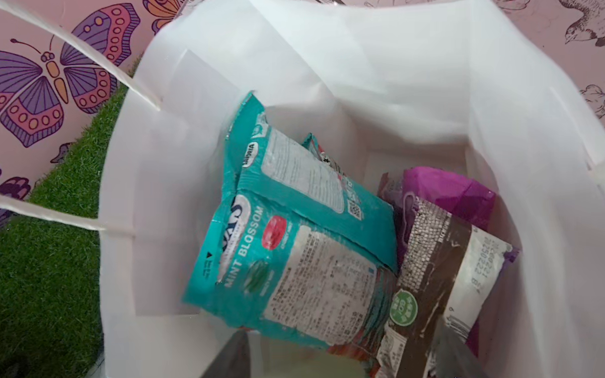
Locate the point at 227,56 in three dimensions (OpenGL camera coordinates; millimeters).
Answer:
(-41, 70, -192)

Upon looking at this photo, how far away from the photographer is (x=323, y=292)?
7.86 inches

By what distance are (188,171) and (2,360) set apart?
498mm

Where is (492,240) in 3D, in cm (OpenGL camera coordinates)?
(9.8, -2.4, -16.7)

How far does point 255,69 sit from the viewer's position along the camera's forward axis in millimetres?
210

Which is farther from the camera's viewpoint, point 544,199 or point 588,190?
point 544,199

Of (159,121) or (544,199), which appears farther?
(159,121)

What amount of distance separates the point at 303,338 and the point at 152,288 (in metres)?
0.084

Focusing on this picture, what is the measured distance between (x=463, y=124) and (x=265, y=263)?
16.2 centimetres

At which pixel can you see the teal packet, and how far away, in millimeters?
[300, 258], 192 millimeters

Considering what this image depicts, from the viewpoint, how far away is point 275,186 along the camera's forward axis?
0.198 m

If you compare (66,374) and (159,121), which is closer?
(159,121)

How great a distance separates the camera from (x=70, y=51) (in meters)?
0.555

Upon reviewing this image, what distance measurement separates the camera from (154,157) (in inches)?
7.04

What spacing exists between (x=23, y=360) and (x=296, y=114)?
1.639 ft

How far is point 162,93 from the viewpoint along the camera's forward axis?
0.586ft

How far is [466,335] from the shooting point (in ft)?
0.541

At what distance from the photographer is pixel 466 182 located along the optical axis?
0.675 ft
